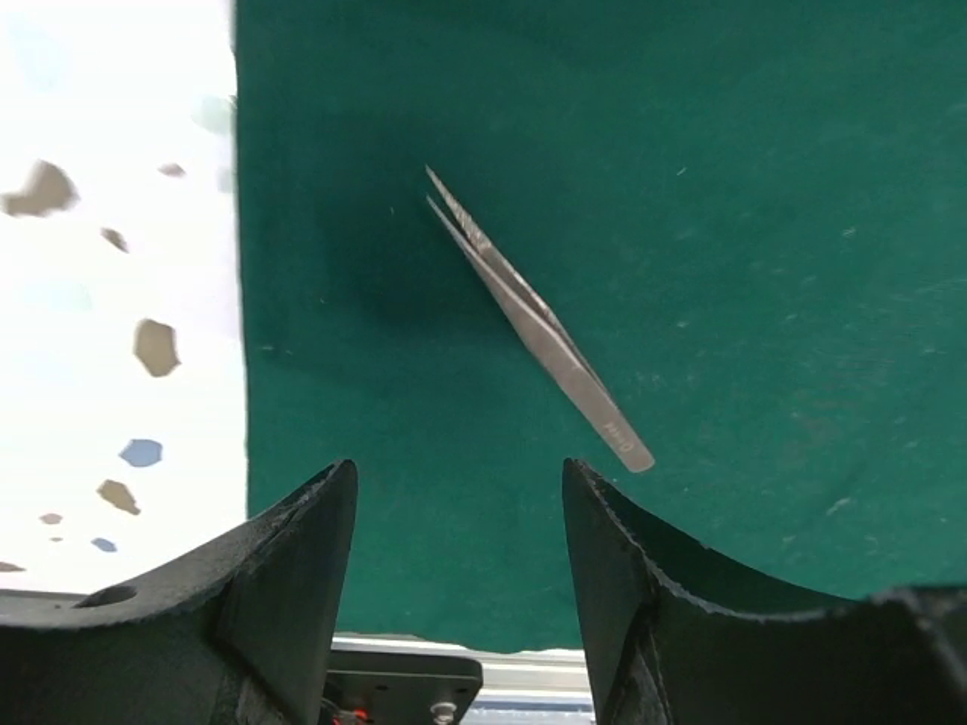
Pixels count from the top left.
the tweezers sideways correction (metres; positive means right) ... +0.019
distance camera to the tweezers (metres) ... 0.166
